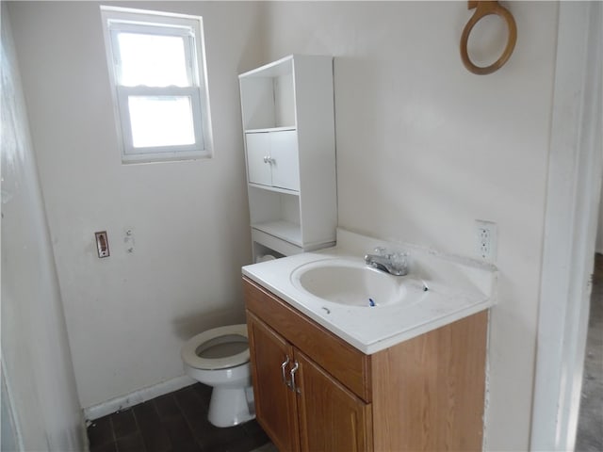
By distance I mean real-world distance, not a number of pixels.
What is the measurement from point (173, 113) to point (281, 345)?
4.80ft

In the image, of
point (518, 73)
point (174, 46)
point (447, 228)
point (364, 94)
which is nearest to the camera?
point (518, 73)

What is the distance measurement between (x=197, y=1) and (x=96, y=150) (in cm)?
94

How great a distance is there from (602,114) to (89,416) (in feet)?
8.51

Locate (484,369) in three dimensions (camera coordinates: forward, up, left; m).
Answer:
(1.38, -0.48, -0.61)

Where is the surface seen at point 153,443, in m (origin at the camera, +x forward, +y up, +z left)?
(2.04, -1.07, 0.73)

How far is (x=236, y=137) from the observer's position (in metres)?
2.40

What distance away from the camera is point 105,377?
2.26m

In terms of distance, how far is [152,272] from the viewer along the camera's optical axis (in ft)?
7.56

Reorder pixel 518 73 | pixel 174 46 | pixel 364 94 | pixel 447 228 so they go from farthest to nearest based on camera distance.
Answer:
1. pixel 174 46
2. pixel 364 94
3. pixel 447 228
4. pixel 518 73

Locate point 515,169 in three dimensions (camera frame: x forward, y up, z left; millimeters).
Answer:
(1213, 166, -625)

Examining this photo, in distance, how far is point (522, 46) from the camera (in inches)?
45.0

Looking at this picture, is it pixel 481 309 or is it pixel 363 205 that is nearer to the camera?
pixel 481 309

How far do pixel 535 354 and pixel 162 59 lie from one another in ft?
7.21

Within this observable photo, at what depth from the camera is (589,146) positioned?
3.49 feet

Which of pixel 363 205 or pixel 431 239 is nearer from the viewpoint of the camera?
pixel 431 239

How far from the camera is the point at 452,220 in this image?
143cm

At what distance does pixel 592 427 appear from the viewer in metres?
1.92

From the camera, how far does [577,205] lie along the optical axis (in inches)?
42.9

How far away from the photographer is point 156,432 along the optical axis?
2117 mm

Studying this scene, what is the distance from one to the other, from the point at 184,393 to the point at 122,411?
34cm

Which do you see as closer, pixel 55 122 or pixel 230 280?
pixel 55 122

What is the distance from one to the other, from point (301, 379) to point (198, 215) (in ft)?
4.03
